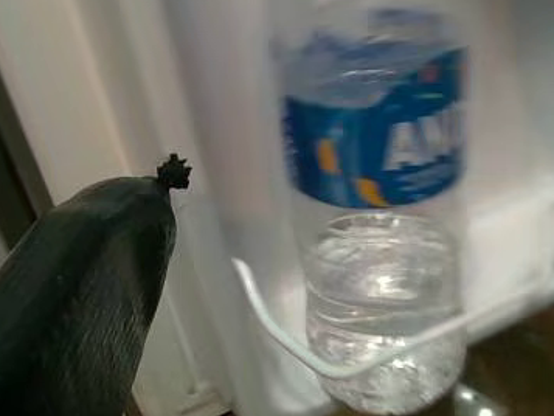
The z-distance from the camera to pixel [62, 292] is 6.8cm.
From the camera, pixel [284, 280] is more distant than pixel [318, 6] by 6.9cm.
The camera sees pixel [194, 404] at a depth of 27.9cm.
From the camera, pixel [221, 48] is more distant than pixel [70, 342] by 13.6cm.
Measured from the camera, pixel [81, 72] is 19.1cm away.
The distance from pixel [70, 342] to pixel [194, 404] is 22.1cm.
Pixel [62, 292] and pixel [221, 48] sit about 15.0cm from each other.
